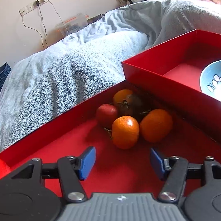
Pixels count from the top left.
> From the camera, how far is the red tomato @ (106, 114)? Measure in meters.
0.202 m.
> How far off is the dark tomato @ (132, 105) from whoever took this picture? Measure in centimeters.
19.3 cm.
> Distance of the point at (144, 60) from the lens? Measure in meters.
0.250 m.
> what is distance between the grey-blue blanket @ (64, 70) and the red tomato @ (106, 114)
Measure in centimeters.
14.8 cm.
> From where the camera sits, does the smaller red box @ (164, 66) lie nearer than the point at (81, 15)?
Yes.
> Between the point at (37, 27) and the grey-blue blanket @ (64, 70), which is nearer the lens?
The grey-blue blanket @ (64, 70).
